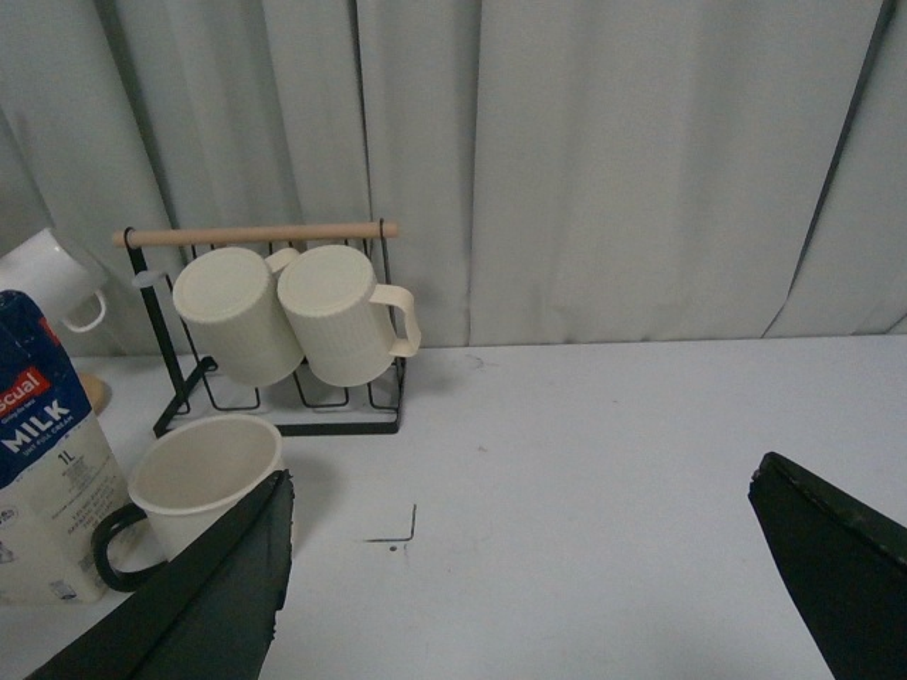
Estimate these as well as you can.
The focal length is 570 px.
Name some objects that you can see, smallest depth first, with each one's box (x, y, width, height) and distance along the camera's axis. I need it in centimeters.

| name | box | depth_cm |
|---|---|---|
| blue milk carton | [0, 290, 128, 314] | 34.5 |
| white mug | [94, 414, 191, 177] | 40.7 |
| white mug | [278, 245, 143, 142] | 42.5 |
| white mug | [173, 246, 130, 141] | 42.6 |
| white mug | [0, 228, 106, 105] | 49.2 |
| black metal dish rack | [115, 220, 292, 216] | 55.3 |

